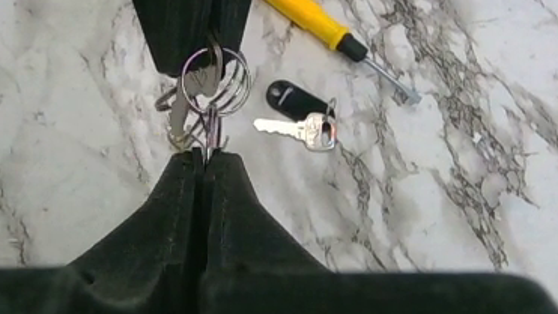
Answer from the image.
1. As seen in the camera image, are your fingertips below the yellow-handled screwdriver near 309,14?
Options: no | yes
yes
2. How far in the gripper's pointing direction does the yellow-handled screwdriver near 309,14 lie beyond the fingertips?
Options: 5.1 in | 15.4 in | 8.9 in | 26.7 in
8.9 in
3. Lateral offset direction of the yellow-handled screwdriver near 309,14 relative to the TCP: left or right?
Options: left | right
right
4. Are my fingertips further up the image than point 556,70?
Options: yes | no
no
